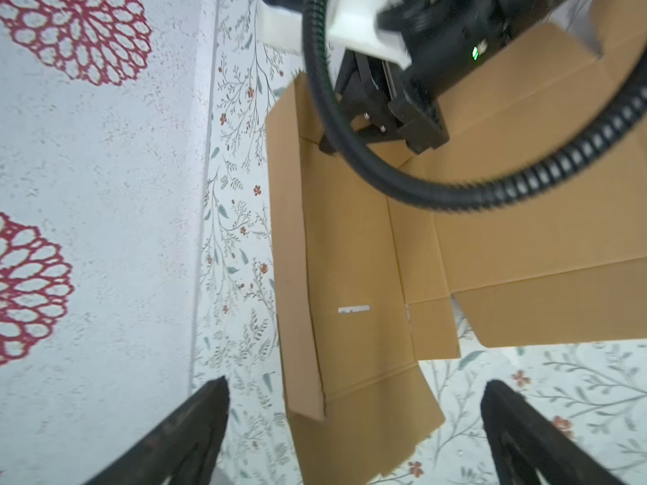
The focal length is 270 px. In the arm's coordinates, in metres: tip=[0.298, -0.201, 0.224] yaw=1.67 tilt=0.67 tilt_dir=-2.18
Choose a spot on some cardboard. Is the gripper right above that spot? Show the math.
Cardboard: pixel (559, 268)
Going straight down, the gripper lands at: (460, 288)
Error right in the image: about 0.073 m
Error up in the image: about 0.024 m
Image right, in the arm's axes = (cos(yaw), sin(yaw)) = (cos(1.67), sin(1.67)) = (-0.099, 0.995)
Image up, in the arm's axes = (-sin(yaw), cos(yaw)) = (-0.995, -0.099)
Move = error right * image right + error up * image up = 0.073 * (-0.099, 0.995) + 0.024 * (-0.995, -0.099) = (-0.031, 0.070) m
Target = tip + move = (0.298, -0.201) + (-0.031, 0.070) = (0.267, -0.131) m
Length of the move = sqrt((-0.031)^2 + 0.070^2) = 0.077 m
Lined up (within 0.02 m)? 0.077 >= 0.02, so no
